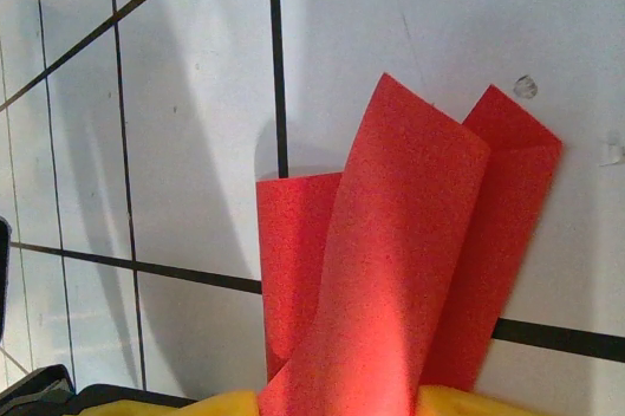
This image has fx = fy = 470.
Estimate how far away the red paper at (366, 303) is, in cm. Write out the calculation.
True span: about 2.3 cm
Edges: (321, 289), (436, 326)
Span in the image = sqrt((436 - 321)^2 + (326 - 289)^2) = 121 px
Depth = focal length * true span / span in the image = 470 * 2.3 / 121 = 8.9 cm
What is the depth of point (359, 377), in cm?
8.6
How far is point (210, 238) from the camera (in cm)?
15.0
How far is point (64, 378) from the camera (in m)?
0.18
